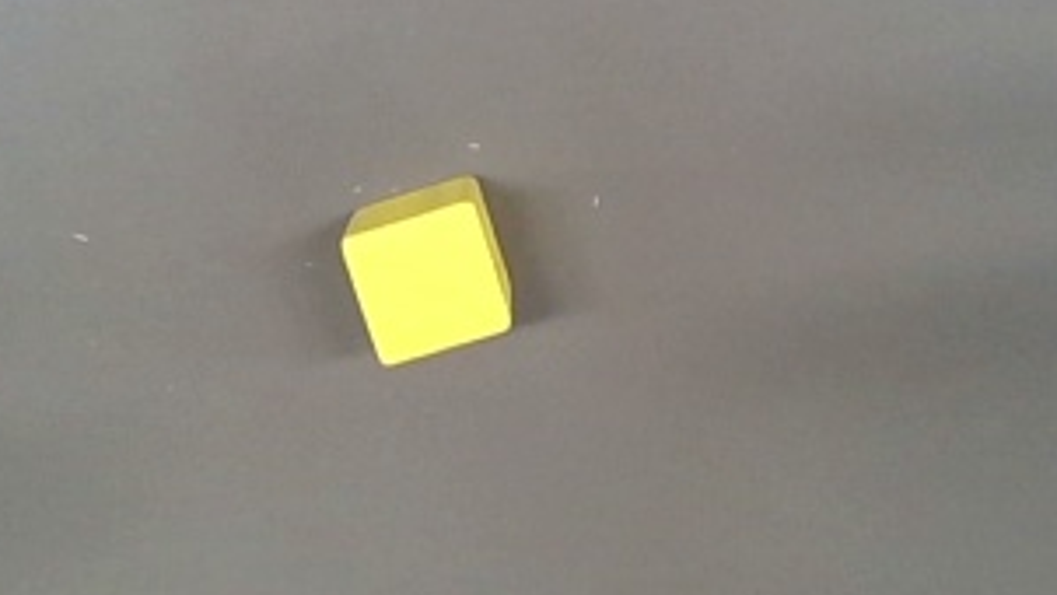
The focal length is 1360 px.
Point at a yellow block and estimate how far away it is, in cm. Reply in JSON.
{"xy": [425, 260], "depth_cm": 47.3}
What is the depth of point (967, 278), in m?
0.52
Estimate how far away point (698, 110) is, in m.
0.51
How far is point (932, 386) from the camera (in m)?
0.53
